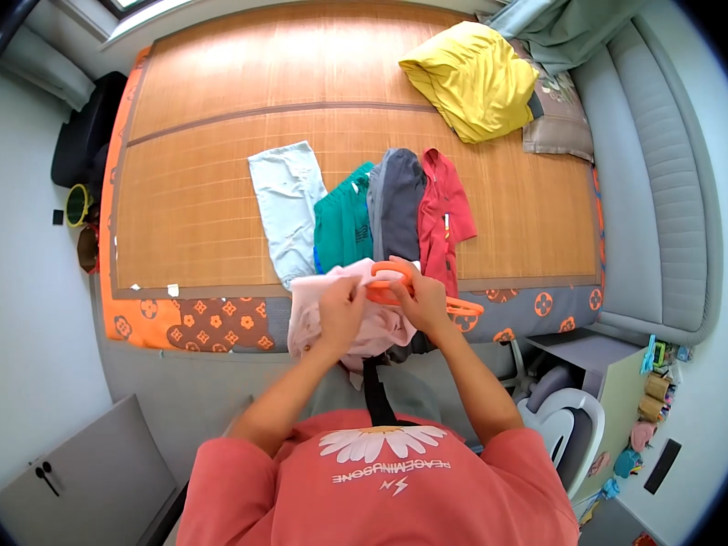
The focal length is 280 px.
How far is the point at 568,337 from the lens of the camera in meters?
1.026

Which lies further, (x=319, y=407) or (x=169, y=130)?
(x=169, y=130)

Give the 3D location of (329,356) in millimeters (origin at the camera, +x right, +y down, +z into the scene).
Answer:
(-50, 122, 395)

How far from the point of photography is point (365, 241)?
0.765 metres

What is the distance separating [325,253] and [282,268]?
0.428 ft

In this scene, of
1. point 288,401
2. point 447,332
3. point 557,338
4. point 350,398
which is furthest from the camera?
point 557,338

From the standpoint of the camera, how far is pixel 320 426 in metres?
0.378

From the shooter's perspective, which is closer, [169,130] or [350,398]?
[350,398]

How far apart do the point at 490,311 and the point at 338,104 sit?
804mm

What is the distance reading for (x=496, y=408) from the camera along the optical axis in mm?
336

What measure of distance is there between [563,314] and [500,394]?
0.708 metres

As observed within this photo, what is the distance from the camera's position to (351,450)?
24.5 cm

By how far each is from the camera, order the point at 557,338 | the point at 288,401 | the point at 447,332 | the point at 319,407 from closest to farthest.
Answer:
the point at 288,401, the point at 447,332, the point at 319,407, the point at 557,338

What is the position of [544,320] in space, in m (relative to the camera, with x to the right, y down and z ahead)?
(0.628, 0.163, 0.815)

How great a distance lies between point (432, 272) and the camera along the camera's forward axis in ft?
2.458

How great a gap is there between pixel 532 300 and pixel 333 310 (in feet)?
2.436

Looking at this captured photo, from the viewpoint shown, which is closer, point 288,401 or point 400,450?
point 400,450

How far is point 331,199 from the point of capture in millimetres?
736

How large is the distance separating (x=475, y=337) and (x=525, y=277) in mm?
260

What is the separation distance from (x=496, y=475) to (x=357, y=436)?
0.161m

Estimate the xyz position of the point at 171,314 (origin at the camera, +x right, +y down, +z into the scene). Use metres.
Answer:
(-0.604, 0.131, 0.721)

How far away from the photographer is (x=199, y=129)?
2.370 ft

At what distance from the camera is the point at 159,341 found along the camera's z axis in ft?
2.350
